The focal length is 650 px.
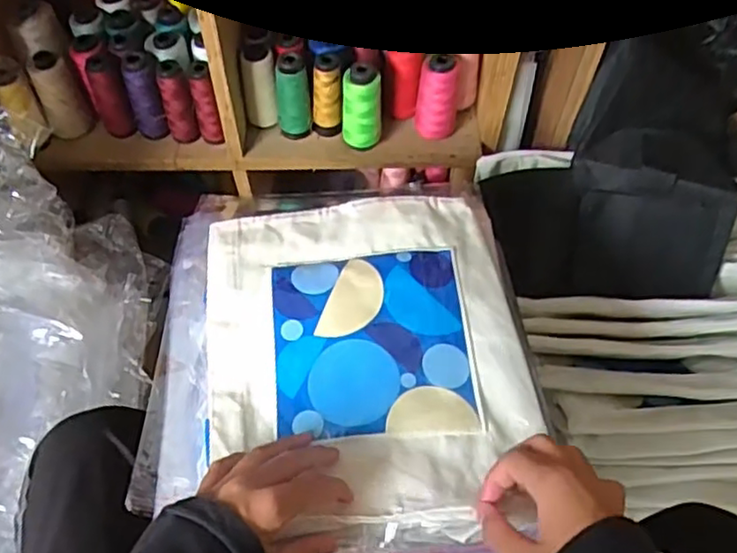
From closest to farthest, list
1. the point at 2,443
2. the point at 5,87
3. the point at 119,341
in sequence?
1. the point at 2,443
2. the point at 119,341
3. the point at 5,87

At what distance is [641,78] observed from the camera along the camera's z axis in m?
0.794

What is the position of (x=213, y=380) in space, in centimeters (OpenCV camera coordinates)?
(-12.3, 8.2, 51.1)

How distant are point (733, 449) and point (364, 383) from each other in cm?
46.2

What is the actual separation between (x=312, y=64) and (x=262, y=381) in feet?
1.514

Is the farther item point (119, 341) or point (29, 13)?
point (29, 13)

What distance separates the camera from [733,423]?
722mm

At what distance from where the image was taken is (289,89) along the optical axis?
82.5 centimetres

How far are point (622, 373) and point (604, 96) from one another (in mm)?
323

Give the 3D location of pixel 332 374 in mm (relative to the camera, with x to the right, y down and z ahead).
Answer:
(-28, 75, 505)

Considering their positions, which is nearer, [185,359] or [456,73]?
[185,359]

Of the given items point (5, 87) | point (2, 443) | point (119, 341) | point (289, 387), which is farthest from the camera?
point (5, 87)

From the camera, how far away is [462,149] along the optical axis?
34.95 inches

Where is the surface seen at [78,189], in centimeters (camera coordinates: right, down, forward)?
(-50.0, -15.0, 109.7)

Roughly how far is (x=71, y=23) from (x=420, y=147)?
49.2 cm

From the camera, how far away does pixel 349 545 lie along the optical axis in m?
0.441

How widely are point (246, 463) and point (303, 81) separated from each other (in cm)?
54.3

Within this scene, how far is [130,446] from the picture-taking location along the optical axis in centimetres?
48.6

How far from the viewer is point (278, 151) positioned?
886 millimetres

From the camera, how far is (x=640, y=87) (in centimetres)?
79.6

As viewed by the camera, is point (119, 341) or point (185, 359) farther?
point (119, 341)

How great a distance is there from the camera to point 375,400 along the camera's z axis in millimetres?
491

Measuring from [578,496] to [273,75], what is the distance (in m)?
0.627
